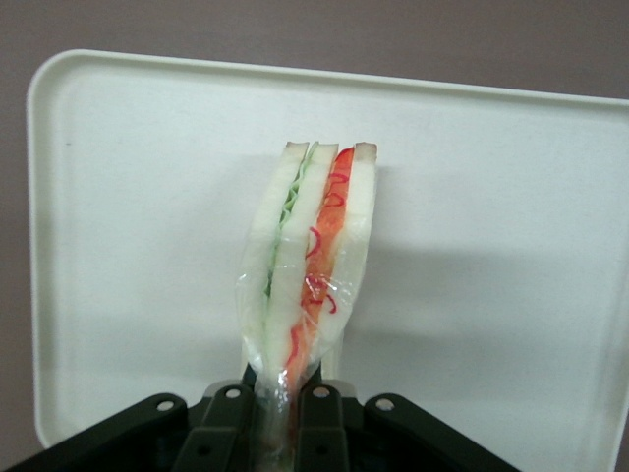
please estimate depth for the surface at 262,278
The surface at 262,278 sits about 5.4 inches away.

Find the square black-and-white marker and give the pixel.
I don't see any square black-and-white marker in this image.

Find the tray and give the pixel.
491,197

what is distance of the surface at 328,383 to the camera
The surface at 328,383 sits about 5.0 inches away.

